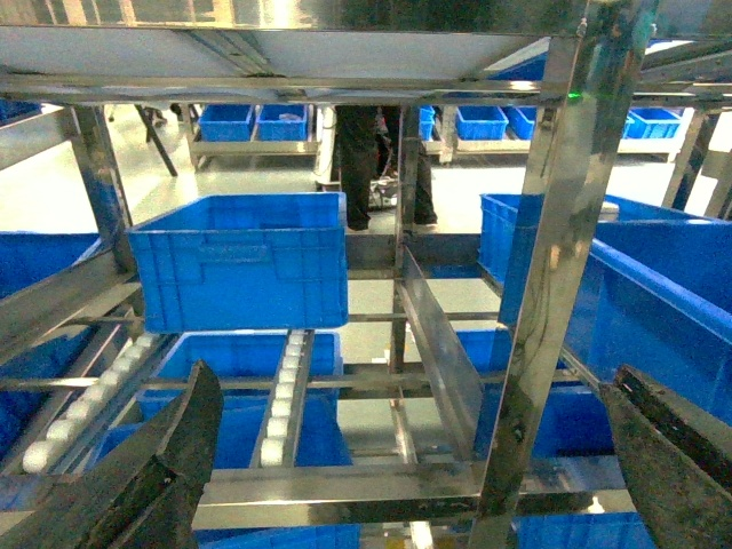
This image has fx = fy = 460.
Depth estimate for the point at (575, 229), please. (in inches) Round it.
Approximately 11 inches.
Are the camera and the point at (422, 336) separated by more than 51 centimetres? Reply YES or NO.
YES
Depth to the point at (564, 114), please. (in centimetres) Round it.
The camera is 26 centimetres from the point at (564, 114).
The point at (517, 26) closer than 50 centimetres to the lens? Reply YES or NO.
YES
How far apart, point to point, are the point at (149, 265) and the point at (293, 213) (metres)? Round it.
Approximately 0.44 metres.
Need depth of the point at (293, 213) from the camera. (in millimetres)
I'd say 1065 millimetres.
